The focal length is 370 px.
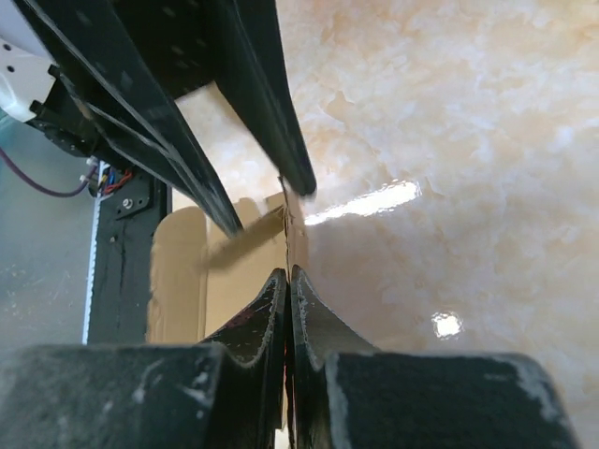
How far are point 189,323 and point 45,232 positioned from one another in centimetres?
41.7

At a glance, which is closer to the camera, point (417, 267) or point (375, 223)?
point (417, 267)

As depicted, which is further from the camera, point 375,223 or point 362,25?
point 362,25

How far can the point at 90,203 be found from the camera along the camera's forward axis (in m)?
0.552

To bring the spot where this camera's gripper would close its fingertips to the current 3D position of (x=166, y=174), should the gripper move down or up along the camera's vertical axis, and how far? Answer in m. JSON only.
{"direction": "up", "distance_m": 0.043}

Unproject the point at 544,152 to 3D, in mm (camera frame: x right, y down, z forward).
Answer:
(201, -62, 298)

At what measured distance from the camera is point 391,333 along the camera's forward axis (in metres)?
0.306

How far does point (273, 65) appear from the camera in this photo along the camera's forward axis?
13.0 cm

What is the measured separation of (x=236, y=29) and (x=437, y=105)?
284 millimetres

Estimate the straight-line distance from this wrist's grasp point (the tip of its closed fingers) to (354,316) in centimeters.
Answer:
19.3

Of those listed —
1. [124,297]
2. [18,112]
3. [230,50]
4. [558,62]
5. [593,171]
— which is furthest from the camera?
[124,297]

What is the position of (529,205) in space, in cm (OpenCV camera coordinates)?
(18.4, -1.8, 29.1)

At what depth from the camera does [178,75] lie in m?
0.159

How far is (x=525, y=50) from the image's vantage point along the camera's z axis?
33.3cm

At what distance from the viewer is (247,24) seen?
122 mm

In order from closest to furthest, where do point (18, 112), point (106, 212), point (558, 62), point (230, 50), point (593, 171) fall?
point (230, 50)
point (593, 171)
point (558, 62)
point (18, 112)
point (106, 212)

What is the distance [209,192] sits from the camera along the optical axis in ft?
0.425

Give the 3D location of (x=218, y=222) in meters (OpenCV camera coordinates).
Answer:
(-0.030, -0.002, 0.138)

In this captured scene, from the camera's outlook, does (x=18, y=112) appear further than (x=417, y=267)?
Yes

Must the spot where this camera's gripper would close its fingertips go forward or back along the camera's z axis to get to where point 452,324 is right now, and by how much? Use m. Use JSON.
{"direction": "forward", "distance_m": 0.139}

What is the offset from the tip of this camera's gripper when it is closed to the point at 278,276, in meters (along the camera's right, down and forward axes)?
(-0.004, -0.002, -0.016)

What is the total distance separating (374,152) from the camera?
1.210 ft

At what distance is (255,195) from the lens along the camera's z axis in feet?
1.379

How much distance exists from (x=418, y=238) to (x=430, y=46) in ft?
0.690

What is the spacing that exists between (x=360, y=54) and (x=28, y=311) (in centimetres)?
57.7

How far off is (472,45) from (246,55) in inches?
12.68
